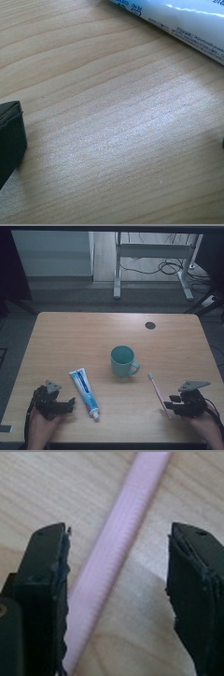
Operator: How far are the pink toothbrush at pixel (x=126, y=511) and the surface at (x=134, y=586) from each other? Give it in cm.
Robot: 3.0cm.
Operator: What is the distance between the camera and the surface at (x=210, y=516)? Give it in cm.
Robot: 13.8cm.
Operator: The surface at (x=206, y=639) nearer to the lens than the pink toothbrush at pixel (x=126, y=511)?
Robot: Yes.
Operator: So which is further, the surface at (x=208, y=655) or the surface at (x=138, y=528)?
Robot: The surface at (x=138, y=528).
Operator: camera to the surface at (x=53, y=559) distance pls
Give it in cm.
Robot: 8.1cm.
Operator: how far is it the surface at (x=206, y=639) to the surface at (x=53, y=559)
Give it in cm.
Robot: 3.8cm.
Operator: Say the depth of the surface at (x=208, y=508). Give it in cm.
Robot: 13.9cm.
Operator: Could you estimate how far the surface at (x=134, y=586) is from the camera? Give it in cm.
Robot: 13.2cm.
